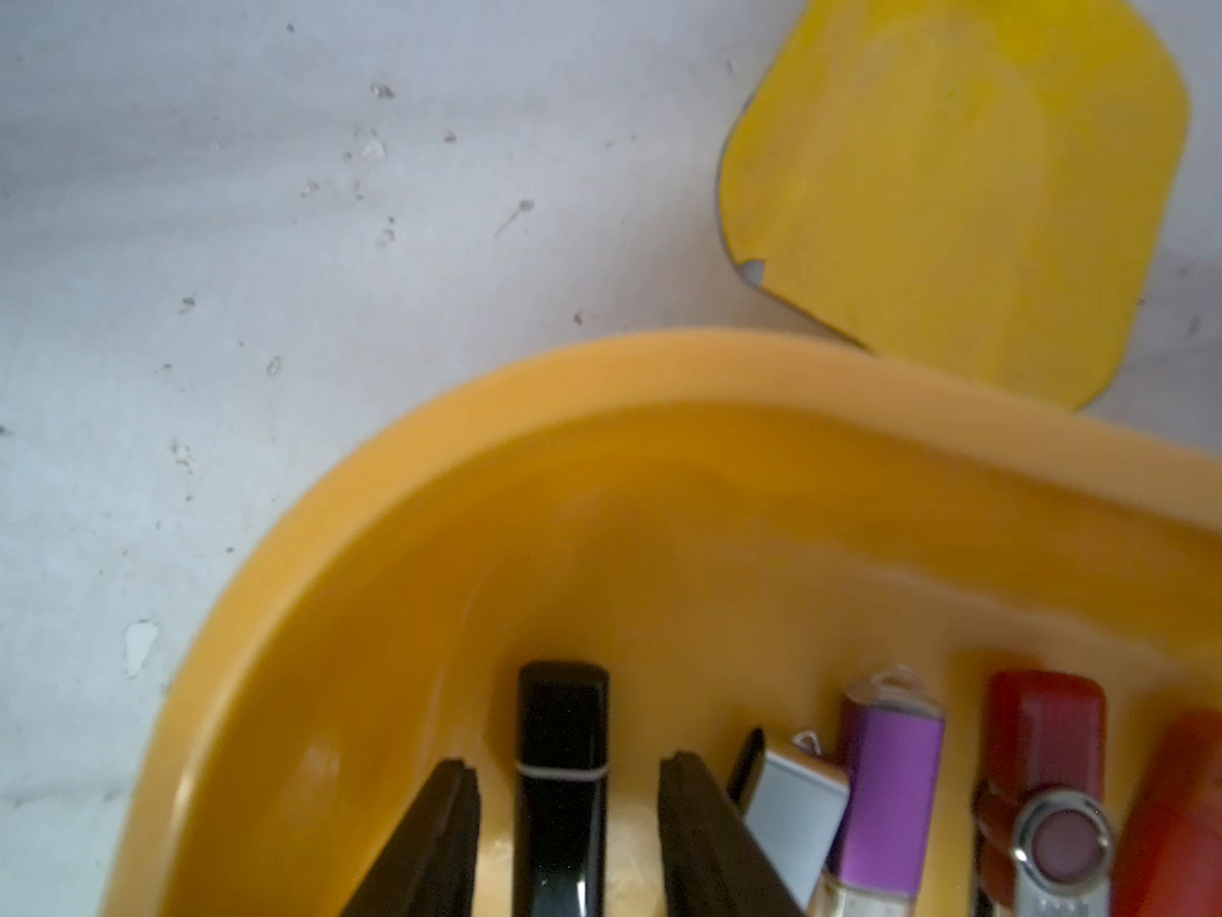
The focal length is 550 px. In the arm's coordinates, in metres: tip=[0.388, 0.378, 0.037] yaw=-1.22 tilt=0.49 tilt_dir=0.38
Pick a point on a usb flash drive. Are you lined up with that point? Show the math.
Usb flash drive: at (562, 726)
Going straight down, the gripper lands at: (567, 781)
Offset right in the picture ≈ -0.001 m
Offset up in the picture ≈ 0.009 m
Picture right, in the arm's axes = (cos(yaw), sin(yaw)) = (cos(-1.22), sin(-1.22)) = (0.344, -0.939)
Picture up, in the arm's axes = (-sin(yaw), cos(yaw)) = (0.939, 0.344)
Move = offset right × picture right + offset up × picture up = -0.001 × (0.344, -0.939) + 0.009 × (0.939, 0.344) = (0.008, 0.004) m
New position = tip + move = (0.388, 0.378) + (0.008, 0.004) = (0.396, 0.382) m
Distance to move = √(0.008² + 0.004²) = 0.009 m
Lined up (within 0.02 m)? 0.009 < 0.02, so yes
